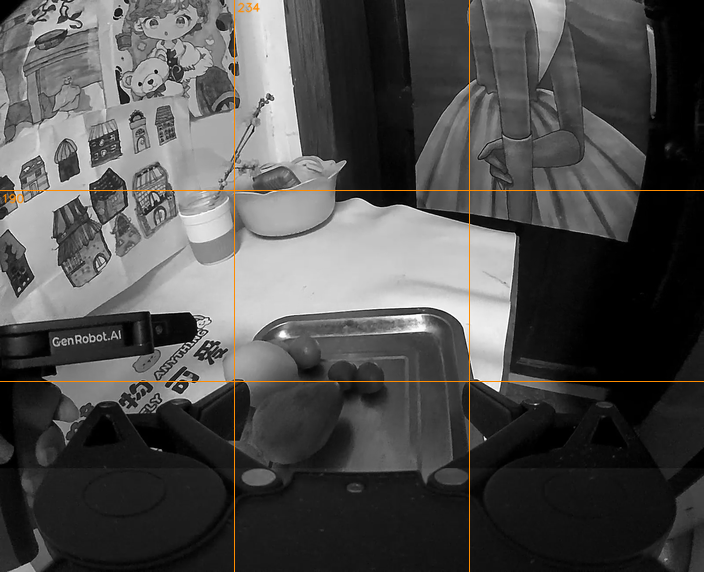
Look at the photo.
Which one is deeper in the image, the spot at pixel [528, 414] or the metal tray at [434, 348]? metal tray at [434, 348]
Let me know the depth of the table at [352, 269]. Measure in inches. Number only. 17.6
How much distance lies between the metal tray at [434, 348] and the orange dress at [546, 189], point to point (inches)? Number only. 24.7
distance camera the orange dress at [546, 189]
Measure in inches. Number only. 26.3
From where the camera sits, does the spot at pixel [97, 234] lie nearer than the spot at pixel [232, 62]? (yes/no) yes
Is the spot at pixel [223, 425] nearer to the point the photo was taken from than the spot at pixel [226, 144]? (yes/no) yes
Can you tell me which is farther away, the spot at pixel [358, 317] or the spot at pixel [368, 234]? spot at pixel [368, 234]
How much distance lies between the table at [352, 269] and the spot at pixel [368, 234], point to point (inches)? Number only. 4.4
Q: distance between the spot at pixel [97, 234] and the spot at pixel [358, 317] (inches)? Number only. 14.4
